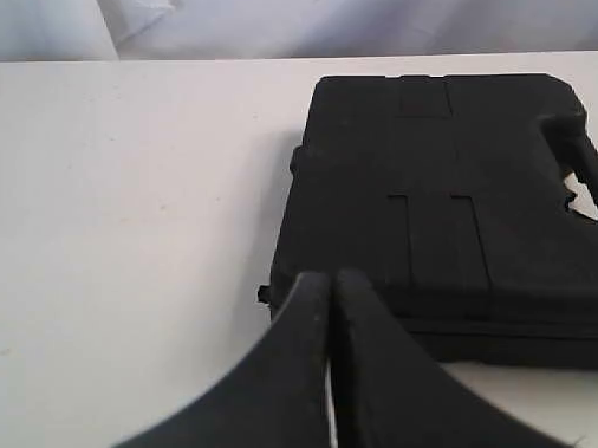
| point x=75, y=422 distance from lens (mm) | 314 |
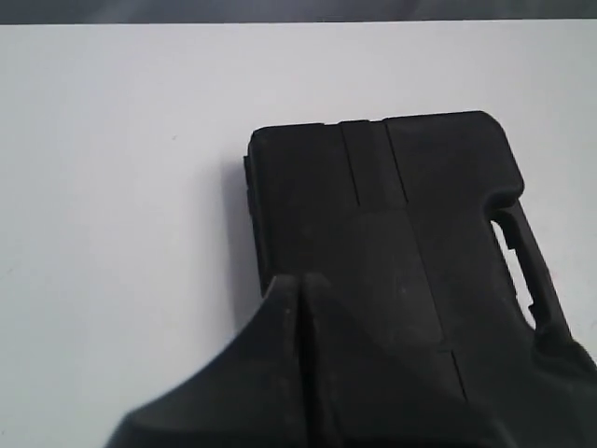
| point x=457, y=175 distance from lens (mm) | 358 |
